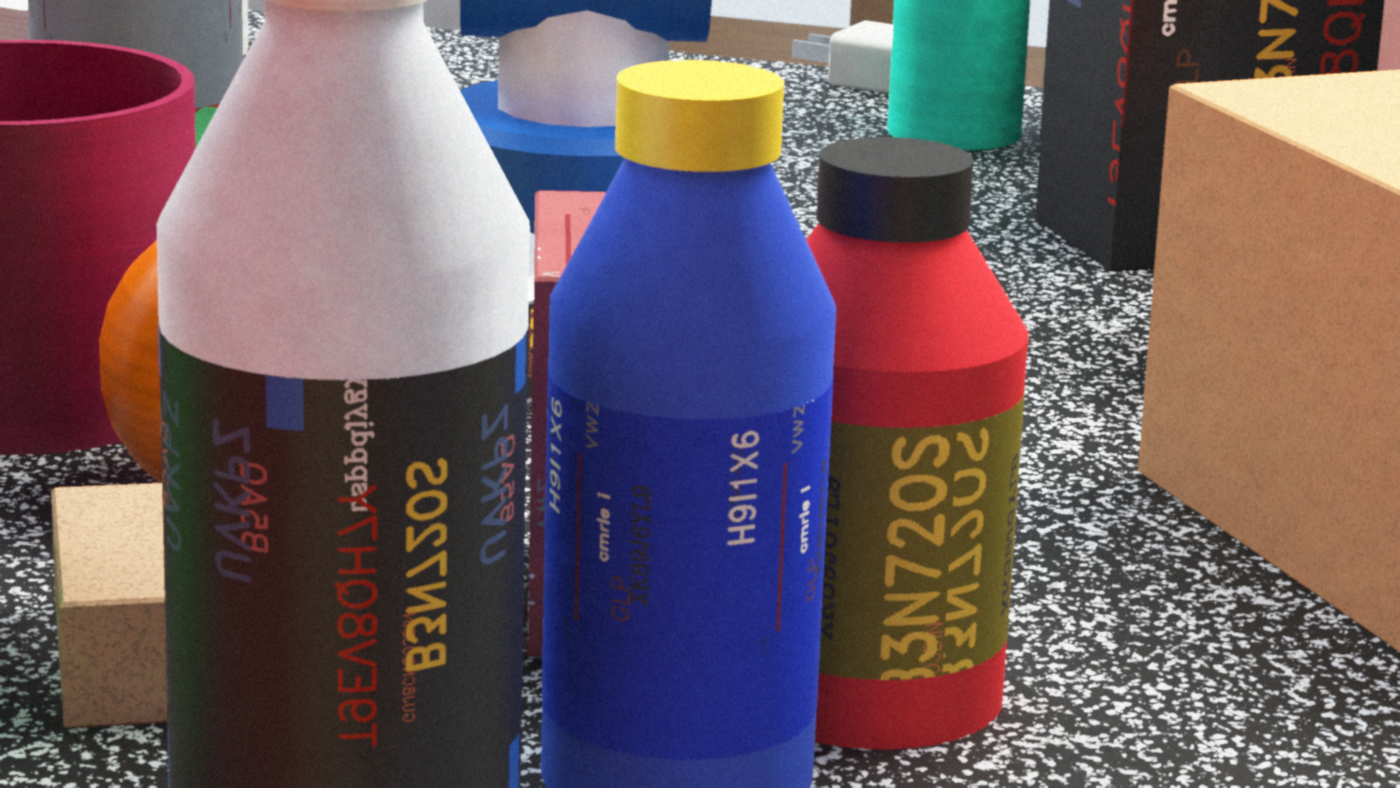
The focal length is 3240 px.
The z-distance from the camera to the bottle at (914, 450) is 0.62 meters.
